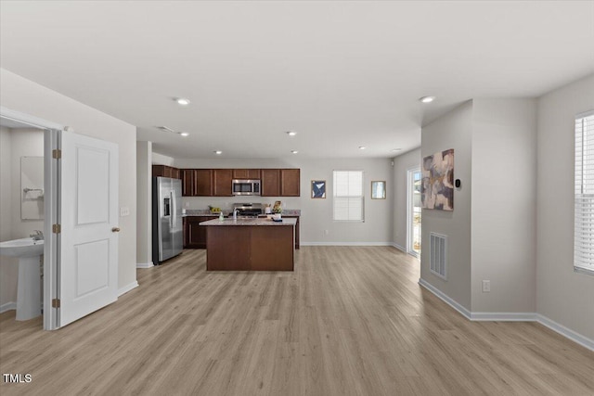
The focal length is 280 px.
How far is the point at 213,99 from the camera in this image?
328 centimetres

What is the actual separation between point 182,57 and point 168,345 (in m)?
2.56

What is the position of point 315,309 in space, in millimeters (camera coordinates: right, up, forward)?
(225, -1385, 3535)

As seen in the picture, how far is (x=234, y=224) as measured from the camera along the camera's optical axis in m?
5.34

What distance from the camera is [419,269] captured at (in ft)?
18.3

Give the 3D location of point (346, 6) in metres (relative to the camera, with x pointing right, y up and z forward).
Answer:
(0.29, 1.13, 1.68)

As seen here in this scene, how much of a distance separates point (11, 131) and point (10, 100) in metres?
1.45

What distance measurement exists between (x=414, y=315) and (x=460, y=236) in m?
1.11

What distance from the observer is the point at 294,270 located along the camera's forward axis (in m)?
5.50

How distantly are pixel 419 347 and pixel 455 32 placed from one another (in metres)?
2.61

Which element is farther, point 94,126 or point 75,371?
point 94,126

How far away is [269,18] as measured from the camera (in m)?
1.79

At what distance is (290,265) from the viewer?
5.44 m

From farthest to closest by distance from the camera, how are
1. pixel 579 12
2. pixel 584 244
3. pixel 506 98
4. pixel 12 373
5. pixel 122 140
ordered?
pixel 122 140
pixel 506 98
pixel 584 244
pixel 12 373
pixel 579 12

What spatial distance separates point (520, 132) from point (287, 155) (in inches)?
202

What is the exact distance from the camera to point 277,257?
5465 millimetres

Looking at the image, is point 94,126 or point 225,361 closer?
point 225,361

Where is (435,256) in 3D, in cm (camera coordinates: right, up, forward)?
(200, -84, 410)

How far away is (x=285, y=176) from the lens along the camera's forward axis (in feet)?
26.1

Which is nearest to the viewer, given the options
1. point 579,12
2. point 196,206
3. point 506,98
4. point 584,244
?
point 579,12

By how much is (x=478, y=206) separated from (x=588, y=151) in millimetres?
1026

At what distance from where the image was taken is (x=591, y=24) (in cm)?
186

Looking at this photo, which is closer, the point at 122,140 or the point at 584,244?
the point at 584,244
